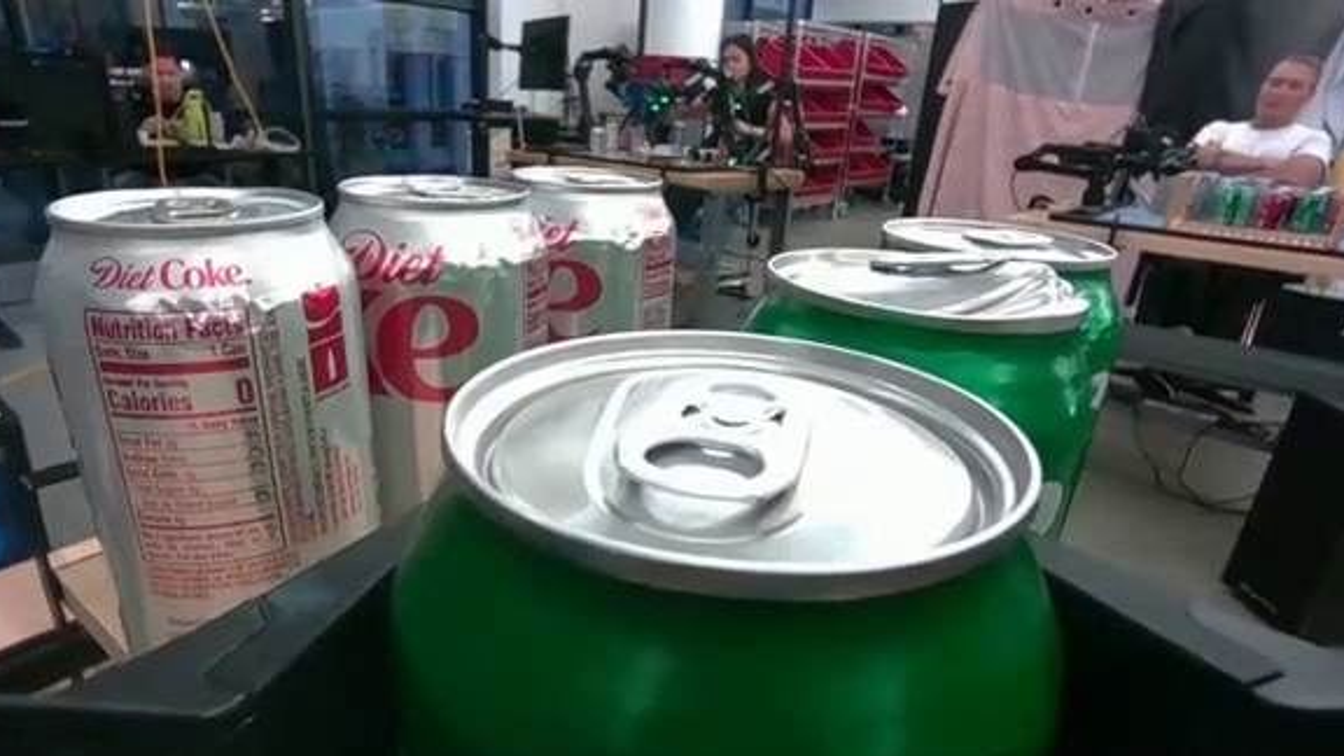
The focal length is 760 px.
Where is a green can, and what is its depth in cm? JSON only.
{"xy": [729, 633], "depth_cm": 6.0}
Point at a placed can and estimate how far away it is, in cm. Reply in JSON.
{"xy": [974, 316], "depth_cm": 11.7}
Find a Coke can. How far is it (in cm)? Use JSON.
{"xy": [600, 208], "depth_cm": 24.6}
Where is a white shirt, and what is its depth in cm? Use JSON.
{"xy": [1275, 143], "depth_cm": 272.6}
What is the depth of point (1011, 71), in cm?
378.3
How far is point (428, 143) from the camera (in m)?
4.695
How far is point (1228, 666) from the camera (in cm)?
6.2
